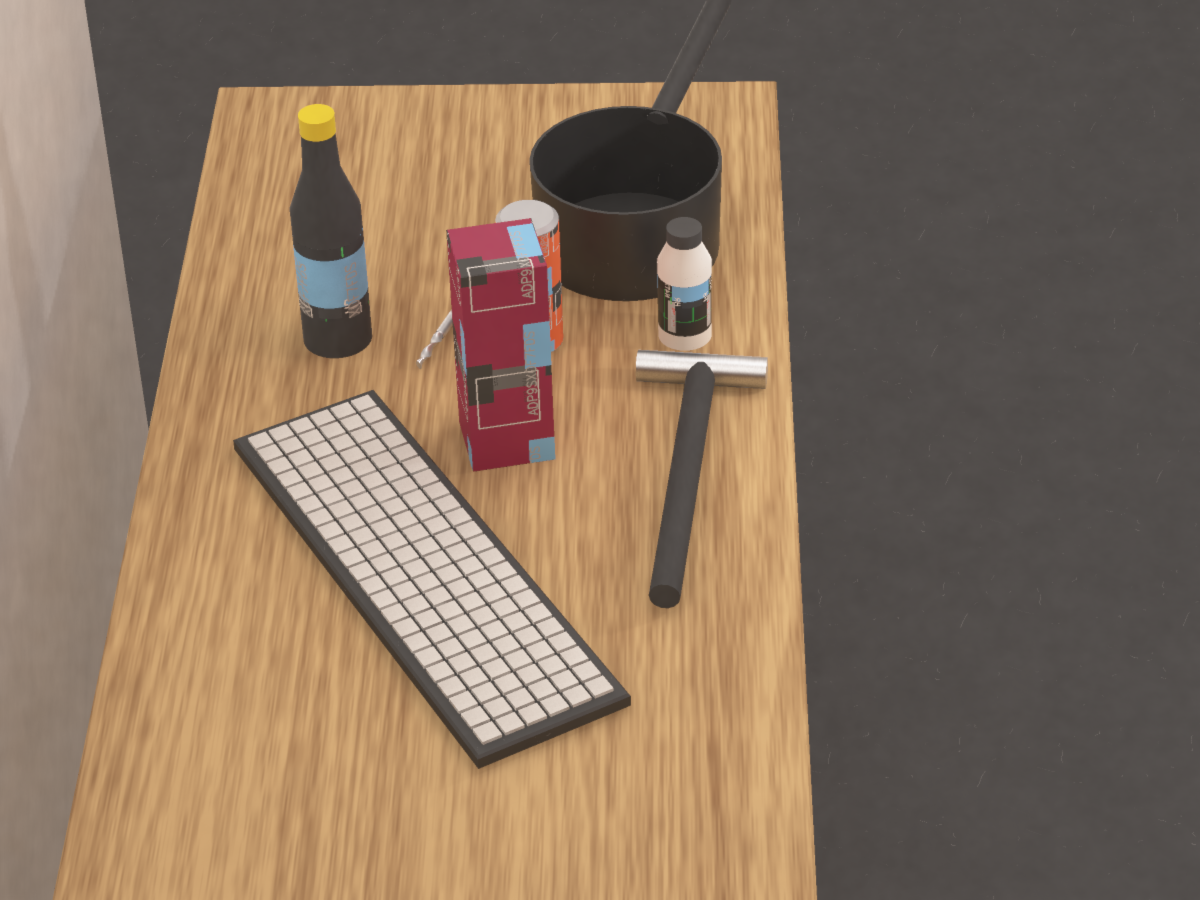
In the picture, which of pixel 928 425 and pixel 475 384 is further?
pixel 928 425

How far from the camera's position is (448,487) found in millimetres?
2516

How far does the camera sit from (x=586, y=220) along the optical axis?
105.52 inches

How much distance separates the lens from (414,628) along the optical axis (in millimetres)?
2382

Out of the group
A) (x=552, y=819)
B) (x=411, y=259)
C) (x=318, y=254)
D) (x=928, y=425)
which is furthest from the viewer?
(x=928, y=425)

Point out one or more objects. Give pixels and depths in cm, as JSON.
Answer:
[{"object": "keyboard", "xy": [431, 579], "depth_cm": 242.5}, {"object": "box", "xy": [502, 343], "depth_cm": 247.5}]

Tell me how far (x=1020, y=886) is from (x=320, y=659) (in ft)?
3.556

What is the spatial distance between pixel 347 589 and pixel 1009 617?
1.279 m

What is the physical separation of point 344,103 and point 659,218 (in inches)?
17.72

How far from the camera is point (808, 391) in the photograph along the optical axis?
3.845m

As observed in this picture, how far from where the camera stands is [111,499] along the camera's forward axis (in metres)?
3.088

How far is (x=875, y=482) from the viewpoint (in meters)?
3.706

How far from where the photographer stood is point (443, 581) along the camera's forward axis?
242.4 centimetres

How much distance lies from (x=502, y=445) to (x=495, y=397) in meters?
0.051

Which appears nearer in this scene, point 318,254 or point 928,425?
point 318,254

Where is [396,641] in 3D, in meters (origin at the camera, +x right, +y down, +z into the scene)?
(-0.156, 0.147, 2.376)

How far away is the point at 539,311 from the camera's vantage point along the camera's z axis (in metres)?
2.463

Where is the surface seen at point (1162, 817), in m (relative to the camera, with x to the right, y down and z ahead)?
(0.593, 0.388, 3.272)
